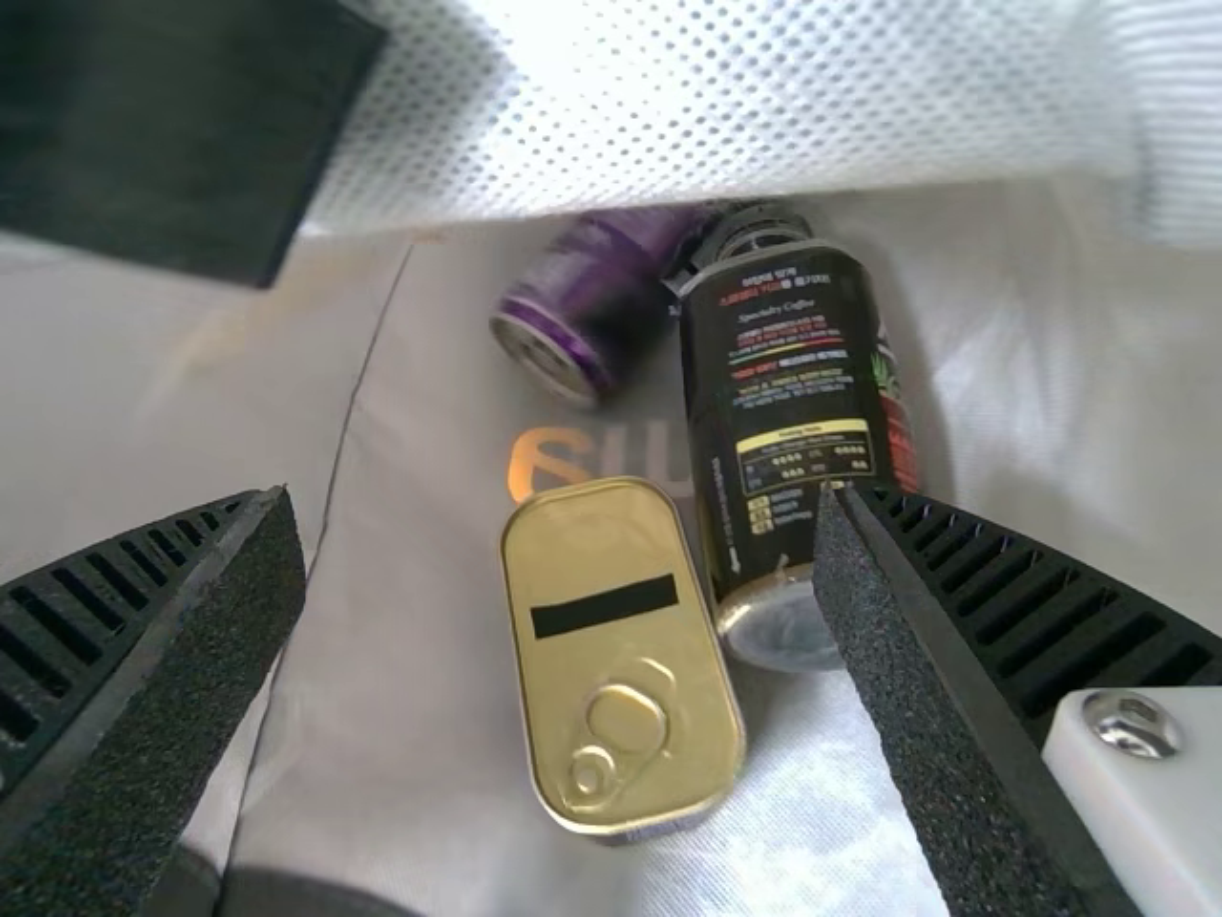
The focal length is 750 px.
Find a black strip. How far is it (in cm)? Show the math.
Position in the image: (642, 597)
Edge pixels: (532, 624), (675, 589)
Apparent size = √((675 - 532)² + (624 - 589)²) = 147 px
Actual size ≈ 4.3 cm
Depth = focal length × actual size / apparent size = 750 × 4.3 / 147 = 21.9 cm
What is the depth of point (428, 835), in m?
0.247
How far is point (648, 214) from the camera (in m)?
0.286
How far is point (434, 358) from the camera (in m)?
0.347
